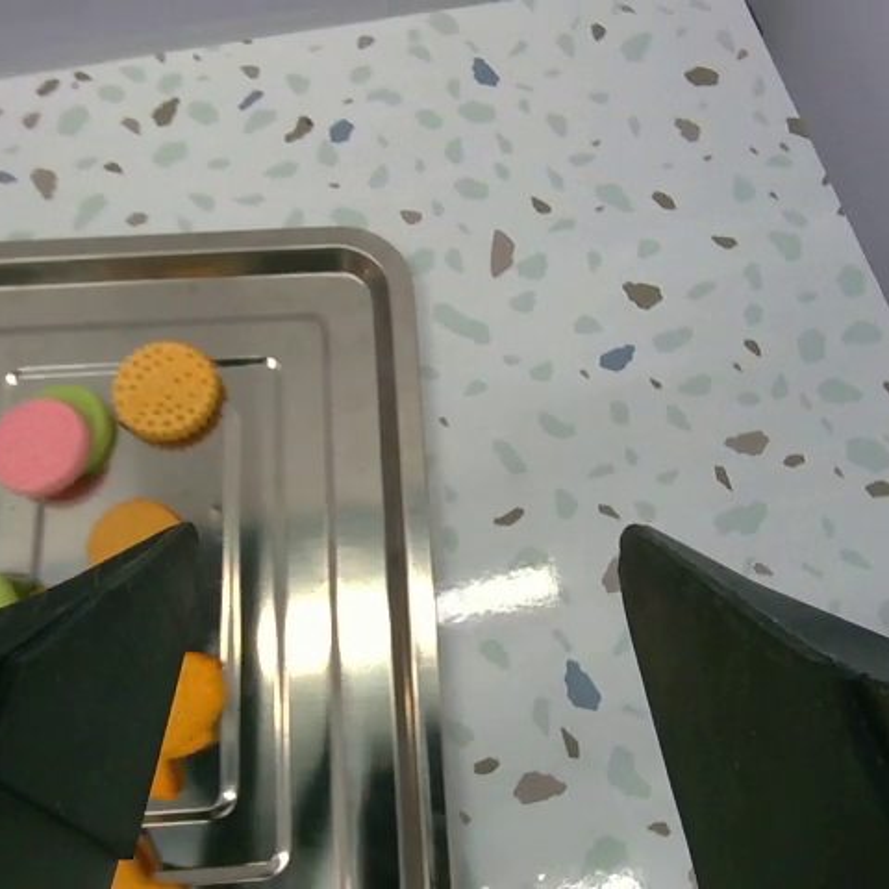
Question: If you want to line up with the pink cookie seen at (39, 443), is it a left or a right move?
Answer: left

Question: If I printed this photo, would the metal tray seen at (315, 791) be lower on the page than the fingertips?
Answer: yes

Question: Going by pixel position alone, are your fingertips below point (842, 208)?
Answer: yes

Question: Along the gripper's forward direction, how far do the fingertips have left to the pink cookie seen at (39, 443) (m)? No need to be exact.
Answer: 0.12 metres

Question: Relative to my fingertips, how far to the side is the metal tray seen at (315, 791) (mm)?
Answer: left by 38 millimetres

